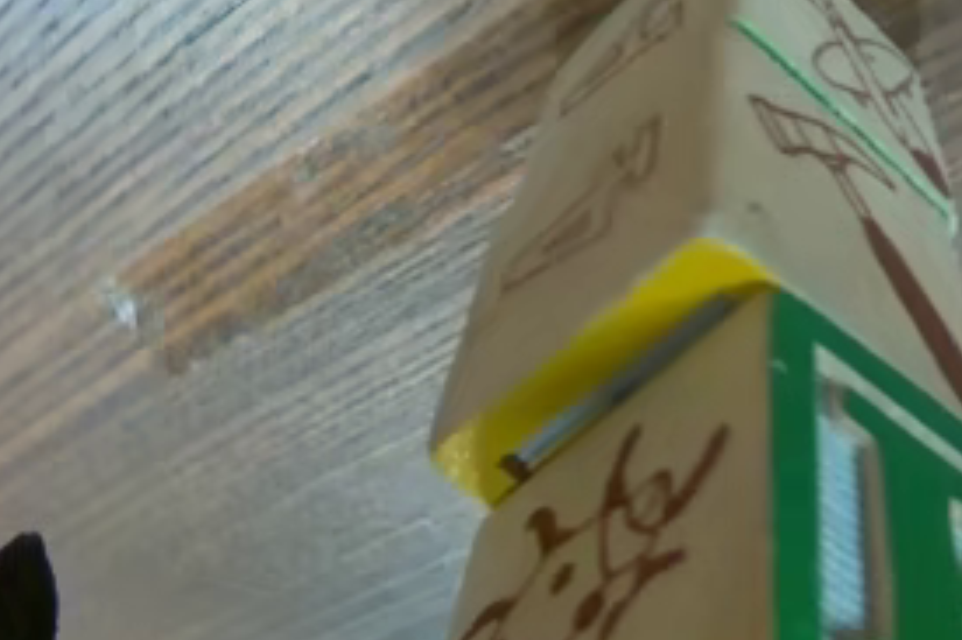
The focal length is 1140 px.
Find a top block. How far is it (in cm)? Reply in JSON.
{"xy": [732, 162], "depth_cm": 7.6}
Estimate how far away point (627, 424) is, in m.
0.073
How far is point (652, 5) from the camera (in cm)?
11.3
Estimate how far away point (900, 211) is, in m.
0.091
